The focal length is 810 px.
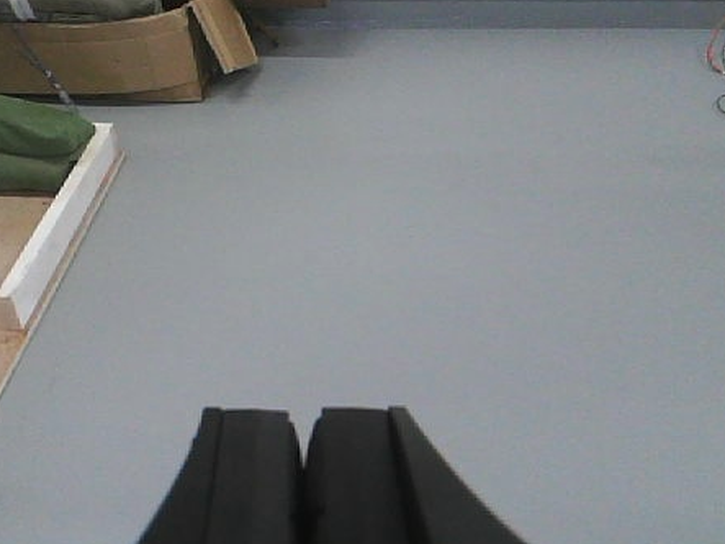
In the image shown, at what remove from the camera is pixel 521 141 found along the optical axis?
2.071m

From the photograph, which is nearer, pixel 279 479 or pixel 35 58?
pixel 279 479

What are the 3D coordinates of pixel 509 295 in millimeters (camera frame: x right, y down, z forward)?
(282, 45, 1583)

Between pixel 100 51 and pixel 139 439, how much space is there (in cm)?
122.5

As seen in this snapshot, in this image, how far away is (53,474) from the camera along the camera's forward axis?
48.05 inches

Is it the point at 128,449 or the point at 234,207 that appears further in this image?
the point at 234,207

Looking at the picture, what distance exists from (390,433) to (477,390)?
1.269 m

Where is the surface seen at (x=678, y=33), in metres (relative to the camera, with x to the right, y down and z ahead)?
(0.998, -0.758, 2.645)

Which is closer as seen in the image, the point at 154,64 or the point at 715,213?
the point at 715,213

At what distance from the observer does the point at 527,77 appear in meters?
2.380

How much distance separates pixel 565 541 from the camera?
1.159 m

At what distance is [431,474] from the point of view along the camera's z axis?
0.124m

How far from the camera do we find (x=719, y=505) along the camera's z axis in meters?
1.217

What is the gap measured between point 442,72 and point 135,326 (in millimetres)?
1318

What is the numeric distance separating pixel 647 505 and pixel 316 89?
1.497m

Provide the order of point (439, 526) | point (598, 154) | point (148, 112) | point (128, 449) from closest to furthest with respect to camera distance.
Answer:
point (439, 526) < point (128, 449) < point (598, 154) < point (148, 112)

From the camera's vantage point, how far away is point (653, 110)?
222.1 cm

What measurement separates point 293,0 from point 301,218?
89.3 cm

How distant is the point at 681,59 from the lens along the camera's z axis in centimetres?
248.5

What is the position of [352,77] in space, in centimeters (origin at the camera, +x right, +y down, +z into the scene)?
(-2.8, -57.3, 237.3)

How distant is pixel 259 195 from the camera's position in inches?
72.93

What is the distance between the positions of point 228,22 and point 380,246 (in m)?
0.952

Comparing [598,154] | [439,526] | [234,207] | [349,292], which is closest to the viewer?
[439,526]
